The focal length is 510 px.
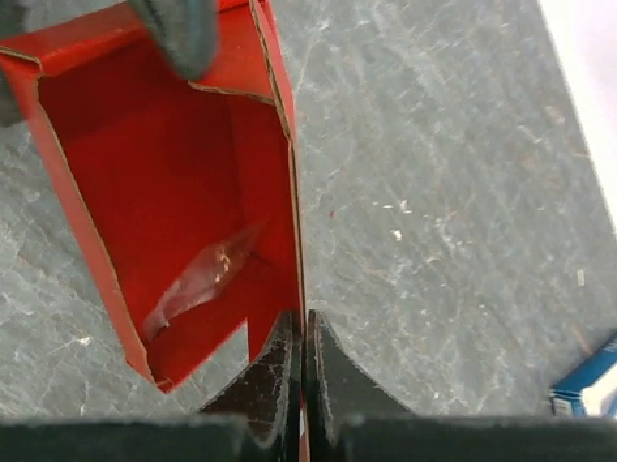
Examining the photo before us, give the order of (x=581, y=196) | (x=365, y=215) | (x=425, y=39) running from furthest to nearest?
(x=581, y=196) > (x=425, y=39) > (x=365, y=215)

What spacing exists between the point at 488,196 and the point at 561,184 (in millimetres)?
141

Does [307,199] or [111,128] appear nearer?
[111,128]

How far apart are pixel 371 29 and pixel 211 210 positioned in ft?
0.883

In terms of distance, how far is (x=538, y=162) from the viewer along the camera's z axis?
0.529 m

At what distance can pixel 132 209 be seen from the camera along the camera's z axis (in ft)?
0.545

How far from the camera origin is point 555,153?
1.818 ft

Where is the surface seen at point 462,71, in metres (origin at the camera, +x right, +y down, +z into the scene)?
(0.139, -0.144, 0.467)

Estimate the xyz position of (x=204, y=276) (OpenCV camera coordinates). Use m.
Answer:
(-0.040, 0.018, 0.197)

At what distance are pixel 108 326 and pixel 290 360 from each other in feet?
0.592

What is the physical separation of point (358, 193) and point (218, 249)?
18.8cm

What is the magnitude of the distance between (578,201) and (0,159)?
56.0cm

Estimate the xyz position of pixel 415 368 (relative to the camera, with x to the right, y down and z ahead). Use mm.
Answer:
(82, 105, 384)

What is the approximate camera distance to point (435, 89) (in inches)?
17.31

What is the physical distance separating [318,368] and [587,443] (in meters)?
0.069

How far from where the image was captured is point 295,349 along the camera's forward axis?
117 mm

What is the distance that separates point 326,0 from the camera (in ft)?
1.233

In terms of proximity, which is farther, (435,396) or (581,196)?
(581,196)

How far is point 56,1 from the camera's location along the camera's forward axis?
0.860 ft

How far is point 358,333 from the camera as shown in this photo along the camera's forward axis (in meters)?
0.354

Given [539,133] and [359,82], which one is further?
[539,133]

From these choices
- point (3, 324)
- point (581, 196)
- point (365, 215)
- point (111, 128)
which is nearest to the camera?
point (111, 128)

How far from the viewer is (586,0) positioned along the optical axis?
564 millimetres
